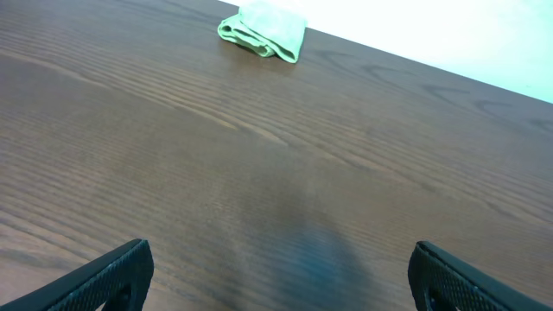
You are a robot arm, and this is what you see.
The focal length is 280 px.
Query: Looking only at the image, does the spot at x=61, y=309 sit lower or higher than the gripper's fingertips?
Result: lower
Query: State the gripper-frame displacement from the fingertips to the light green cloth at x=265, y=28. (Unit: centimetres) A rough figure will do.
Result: left 2 cm, up 6 cm, forward 41 cm
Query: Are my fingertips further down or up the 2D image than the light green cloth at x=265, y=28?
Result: down
